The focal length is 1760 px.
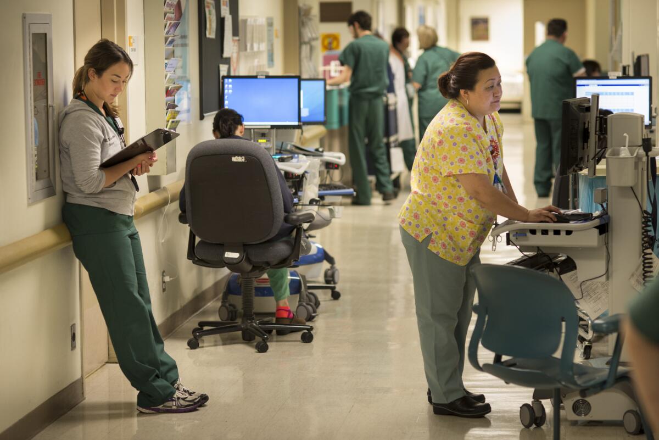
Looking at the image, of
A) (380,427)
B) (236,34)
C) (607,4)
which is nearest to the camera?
(380,427)

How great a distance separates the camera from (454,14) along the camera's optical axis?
44.0m

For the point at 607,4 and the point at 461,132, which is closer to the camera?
the point at 461,132

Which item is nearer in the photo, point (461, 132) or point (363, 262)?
point (461, 132)

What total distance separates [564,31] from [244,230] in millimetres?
9777

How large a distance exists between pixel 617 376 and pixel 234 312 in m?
4.72

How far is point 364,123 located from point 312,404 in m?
10.9

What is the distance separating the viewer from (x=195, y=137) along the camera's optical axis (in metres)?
10.6

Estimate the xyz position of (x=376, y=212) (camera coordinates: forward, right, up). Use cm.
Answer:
(1736, 46, 7)

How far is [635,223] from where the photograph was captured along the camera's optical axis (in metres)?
6.58

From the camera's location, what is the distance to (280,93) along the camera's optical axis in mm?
11099

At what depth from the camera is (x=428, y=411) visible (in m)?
7.12

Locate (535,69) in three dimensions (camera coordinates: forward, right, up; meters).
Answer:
(17.74, 2.07, 1.51)

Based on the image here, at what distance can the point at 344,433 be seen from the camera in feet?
22.0

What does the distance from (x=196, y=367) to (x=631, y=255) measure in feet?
8.35

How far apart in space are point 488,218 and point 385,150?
11933 mm

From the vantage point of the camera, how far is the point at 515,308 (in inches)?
211

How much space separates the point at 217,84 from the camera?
36.9ft

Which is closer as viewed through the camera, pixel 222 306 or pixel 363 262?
pixel 222 306

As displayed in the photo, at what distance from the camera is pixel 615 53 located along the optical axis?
16853 millimetres

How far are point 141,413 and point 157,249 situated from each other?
206cm

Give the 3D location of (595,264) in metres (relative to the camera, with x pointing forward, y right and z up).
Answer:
(6.74, 1.02, -0.17)

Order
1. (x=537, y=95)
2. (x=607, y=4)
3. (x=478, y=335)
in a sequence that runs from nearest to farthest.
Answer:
(x=478, y=335) → (x=537, y=95) → (x=607, y=4)
